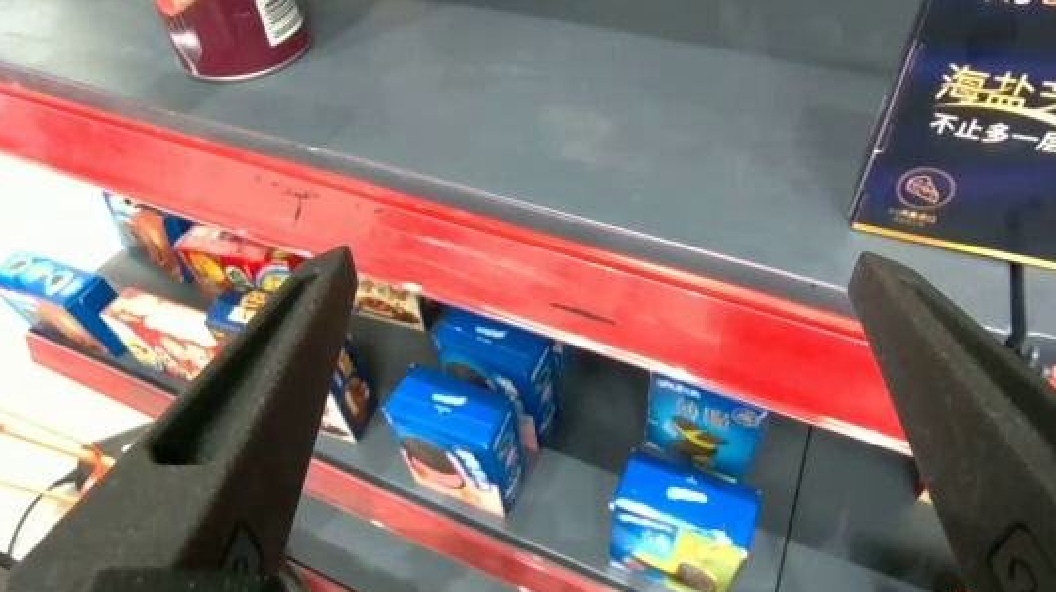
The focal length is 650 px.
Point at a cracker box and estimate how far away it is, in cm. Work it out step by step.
Location: (686, 515)
Endpoints: (611, 506), (746, 551)
Span in pixels = √((746 − 611)² + (551 − 506)²) = 142 px
Real span ≈ 9.9 cm
Depth = focal length × real span / span in pixels = 650 × 9.9 / 142 = 45.3 cm
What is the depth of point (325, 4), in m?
0.380
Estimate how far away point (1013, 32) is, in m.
0.178
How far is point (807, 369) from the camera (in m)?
0.228
